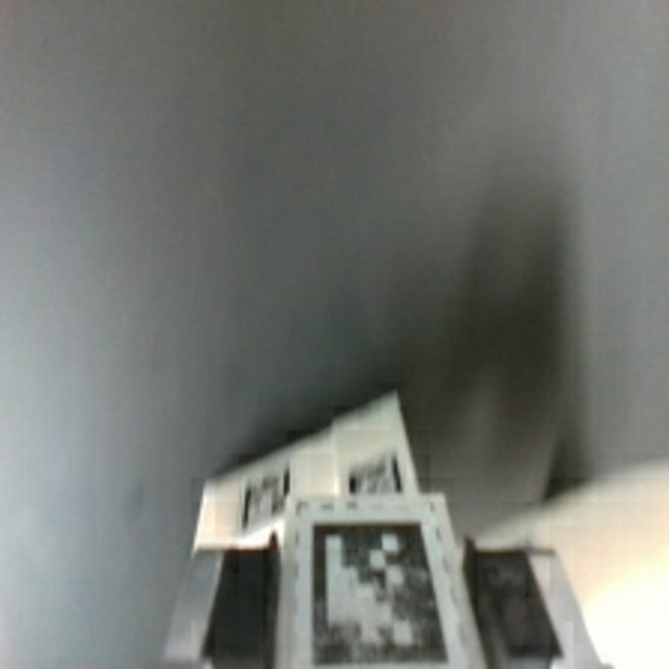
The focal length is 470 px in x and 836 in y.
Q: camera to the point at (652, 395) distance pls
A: Somewhere near 0.219 meters.
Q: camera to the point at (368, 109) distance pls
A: Somewhere near 0.186 meters.
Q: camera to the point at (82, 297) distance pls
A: Somewhere near 0.195 meters.
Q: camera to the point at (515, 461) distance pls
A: Somewhere near 0.222 meters.
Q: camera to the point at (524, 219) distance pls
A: Somewhere near 0.198 meters.
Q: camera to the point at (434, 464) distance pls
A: Somewhere near 0.220 meters.
